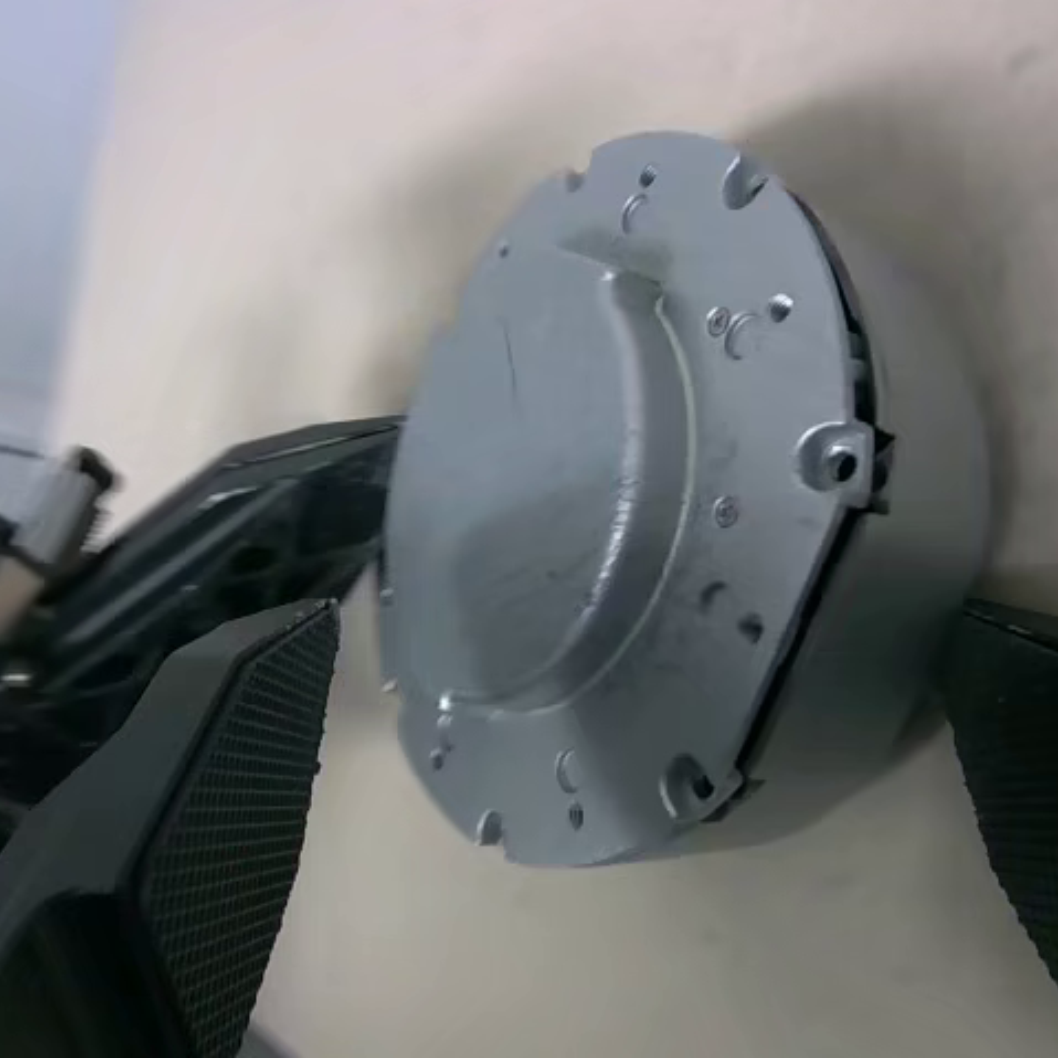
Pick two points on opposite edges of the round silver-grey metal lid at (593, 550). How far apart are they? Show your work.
Physical span ≈ 8.3 cm
Edges: (466, 833), (764, 170)
Apparent span = √((764 − 466)² + (833 − 170)²) = 727 px
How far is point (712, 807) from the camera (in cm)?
7.8
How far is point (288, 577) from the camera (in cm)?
14.0
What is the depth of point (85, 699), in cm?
13.6
